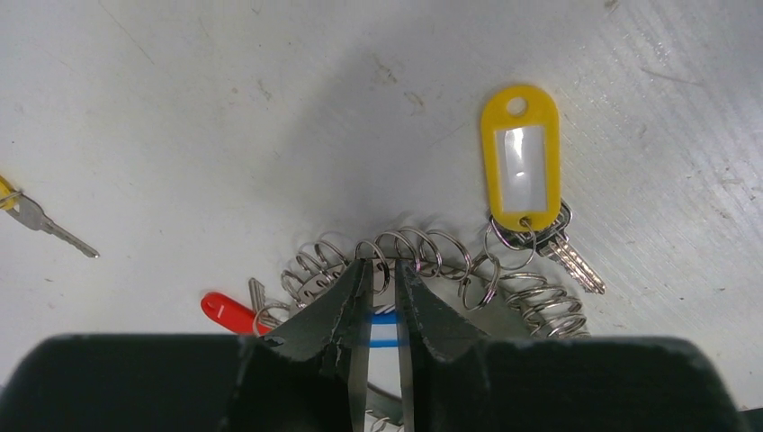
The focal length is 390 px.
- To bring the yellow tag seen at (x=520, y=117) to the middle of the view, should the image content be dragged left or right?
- left
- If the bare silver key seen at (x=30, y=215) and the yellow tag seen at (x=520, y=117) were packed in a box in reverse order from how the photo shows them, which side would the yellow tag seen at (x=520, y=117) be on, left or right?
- left
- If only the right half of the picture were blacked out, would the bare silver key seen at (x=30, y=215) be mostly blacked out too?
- no
